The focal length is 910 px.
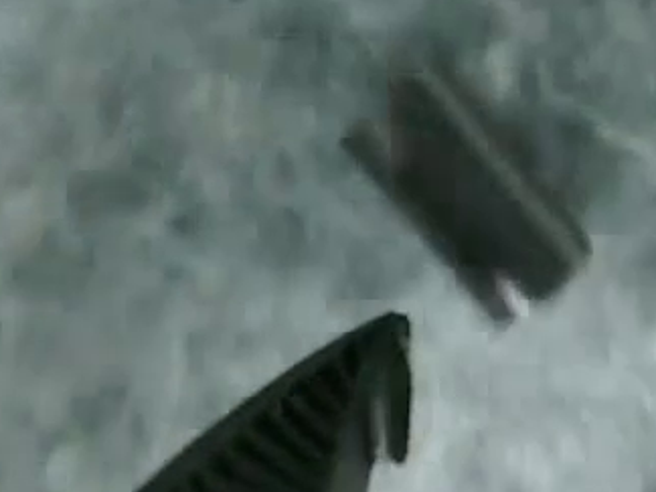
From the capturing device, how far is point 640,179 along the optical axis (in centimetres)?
13.0

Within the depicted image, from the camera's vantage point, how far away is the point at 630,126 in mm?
129

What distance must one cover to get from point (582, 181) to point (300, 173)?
4.1 centimetres

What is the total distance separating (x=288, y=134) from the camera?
0.434 feet

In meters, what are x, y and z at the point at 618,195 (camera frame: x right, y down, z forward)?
(0.043, -0.007, 0.131)

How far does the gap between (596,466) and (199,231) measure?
6.8 centimetres

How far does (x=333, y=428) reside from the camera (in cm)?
10.6

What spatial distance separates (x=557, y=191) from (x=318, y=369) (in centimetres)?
4.5

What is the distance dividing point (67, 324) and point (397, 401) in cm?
5.0

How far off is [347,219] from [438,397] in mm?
30

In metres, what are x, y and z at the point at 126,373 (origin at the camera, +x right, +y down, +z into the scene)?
(-0.028, 0.018, 0.138)

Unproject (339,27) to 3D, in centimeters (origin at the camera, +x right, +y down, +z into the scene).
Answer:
(0.1, -3.1, 13.0)

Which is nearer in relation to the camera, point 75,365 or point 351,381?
point 351,381

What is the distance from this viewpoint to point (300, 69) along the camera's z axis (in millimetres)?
131

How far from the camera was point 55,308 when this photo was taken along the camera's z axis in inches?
5.40

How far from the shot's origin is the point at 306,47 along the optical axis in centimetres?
13.1

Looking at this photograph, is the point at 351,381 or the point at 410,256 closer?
the point at 351,381

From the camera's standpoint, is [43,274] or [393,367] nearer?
[393,367]

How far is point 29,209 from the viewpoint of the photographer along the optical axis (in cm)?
13.6

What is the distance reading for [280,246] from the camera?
0.441 feet
